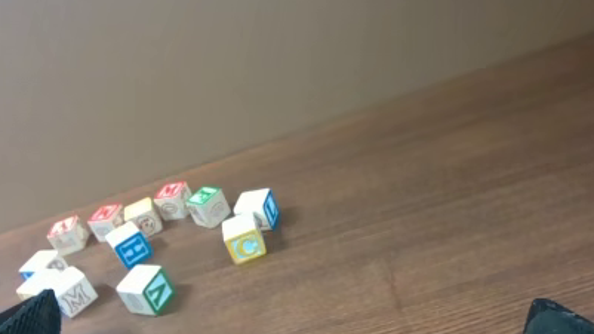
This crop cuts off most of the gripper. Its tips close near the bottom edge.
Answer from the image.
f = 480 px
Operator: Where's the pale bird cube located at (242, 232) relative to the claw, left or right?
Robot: Left
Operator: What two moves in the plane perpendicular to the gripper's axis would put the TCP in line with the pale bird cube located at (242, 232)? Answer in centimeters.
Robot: 4.5 centimeters left and 17.3 centimeters down
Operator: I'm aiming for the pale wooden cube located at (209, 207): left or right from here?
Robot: Left
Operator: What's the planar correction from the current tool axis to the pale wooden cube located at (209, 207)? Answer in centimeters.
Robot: 8.6 centimeters left and 19.1 centimeters down
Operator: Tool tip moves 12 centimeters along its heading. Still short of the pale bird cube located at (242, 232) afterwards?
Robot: Yes
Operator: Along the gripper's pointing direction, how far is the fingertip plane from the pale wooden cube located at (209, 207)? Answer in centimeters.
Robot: 34.7 centimeters
